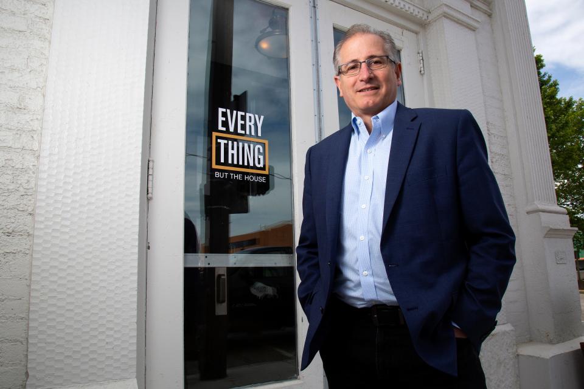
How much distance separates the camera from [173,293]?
7.28 feet

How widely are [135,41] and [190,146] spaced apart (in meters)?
0.68

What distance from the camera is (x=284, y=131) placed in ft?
9.41

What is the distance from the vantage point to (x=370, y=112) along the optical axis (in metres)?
1.65

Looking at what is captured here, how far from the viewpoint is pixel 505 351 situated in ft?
10.8

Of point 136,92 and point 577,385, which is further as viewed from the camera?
point 577,385

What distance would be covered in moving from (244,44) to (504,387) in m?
3.53

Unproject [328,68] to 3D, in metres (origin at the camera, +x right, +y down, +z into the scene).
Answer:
(0.30, -1.03, 3.12)

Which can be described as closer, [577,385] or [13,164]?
[13,164]

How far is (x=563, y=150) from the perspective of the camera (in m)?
15.7

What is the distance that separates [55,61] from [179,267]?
4.22 ft

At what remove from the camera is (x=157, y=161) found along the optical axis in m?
2.31

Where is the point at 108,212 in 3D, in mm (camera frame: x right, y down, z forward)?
(-939, 92, 1952)

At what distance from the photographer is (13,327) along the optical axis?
174cm

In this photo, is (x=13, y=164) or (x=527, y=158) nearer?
(x=13, y=164)

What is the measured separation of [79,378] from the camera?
5.87 feet

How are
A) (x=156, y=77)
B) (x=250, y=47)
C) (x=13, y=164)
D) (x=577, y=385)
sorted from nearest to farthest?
(x=13, y=164), (x=156, y=77), (x=250, y=47), (x=577, y=385)

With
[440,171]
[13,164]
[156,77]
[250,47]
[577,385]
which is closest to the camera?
[440,171]

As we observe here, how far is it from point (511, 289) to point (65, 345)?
142 inches

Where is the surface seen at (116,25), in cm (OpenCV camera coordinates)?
(-99, -95, 215)

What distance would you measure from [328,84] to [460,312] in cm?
224

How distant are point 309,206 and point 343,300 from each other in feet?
1.62

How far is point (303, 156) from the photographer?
2838mm
